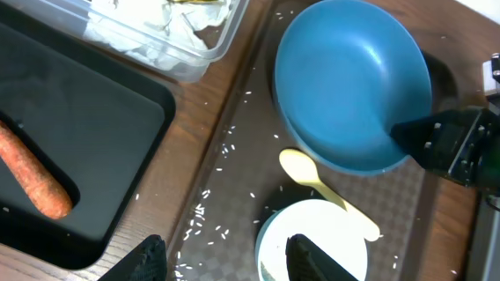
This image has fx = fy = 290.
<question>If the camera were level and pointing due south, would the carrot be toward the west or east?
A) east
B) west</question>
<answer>A) east</answer>
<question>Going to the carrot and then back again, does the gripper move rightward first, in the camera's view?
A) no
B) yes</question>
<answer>A) no</answer>
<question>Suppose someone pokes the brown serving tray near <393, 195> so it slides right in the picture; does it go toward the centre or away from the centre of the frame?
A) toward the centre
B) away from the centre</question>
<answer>B) away from the centre</answer>
